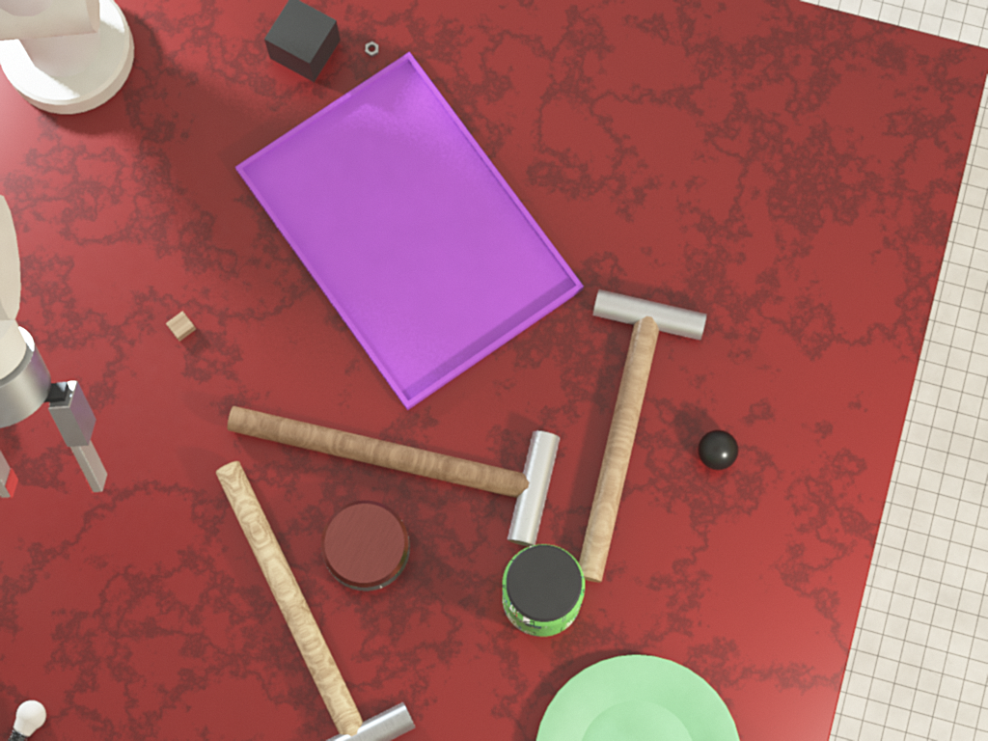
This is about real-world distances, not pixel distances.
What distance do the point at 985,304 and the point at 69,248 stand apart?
4.150 feet

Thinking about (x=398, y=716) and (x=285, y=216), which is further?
(x=285, y=216)

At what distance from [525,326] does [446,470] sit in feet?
0.553

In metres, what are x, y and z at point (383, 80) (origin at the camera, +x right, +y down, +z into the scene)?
(-0.114, -0.299, 2.150)

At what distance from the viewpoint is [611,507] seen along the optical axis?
202.8 centimetres

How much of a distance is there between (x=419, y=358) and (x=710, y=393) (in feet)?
0.961

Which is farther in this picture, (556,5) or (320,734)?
(556,5)

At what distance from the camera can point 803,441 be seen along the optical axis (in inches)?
81.35

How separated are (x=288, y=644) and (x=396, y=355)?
0.306 meters

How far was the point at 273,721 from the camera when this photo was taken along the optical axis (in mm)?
2006

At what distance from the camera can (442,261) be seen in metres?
2.106

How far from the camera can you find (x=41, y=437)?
206.9 centimetres

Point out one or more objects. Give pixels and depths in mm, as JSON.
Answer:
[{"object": "can", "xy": [365, 545], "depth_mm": 2009}, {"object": "block", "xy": [180, 326], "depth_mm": 2082}]

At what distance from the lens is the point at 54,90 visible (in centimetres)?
211.5

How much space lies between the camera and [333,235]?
211.3 centimetres

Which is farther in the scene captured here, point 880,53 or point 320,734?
point 880,53

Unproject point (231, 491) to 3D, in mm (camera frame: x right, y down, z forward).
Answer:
(-257, 118, 2033)

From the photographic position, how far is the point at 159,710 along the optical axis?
200.8 cm
